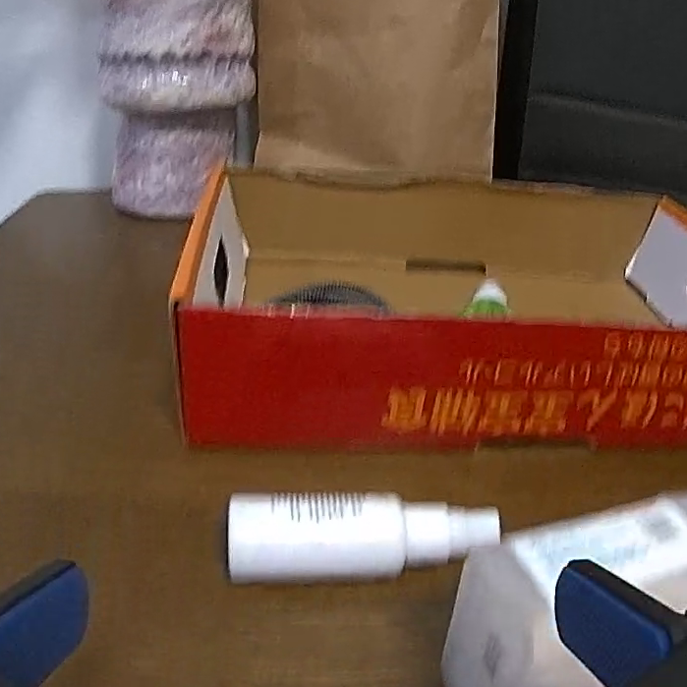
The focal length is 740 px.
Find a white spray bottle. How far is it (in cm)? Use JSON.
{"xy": [327, 536], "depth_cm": 24.4}
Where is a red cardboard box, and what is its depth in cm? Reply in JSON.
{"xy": [504, 398], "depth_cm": 31.4}
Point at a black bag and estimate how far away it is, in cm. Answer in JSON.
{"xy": [652, 54], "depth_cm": 51.0}
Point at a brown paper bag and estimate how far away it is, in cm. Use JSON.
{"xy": [376, 44], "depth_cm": 56.1}
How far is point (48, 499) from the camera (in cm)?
28.6
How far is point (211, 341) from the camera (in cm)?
29.1
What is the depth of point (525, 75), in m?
0.54
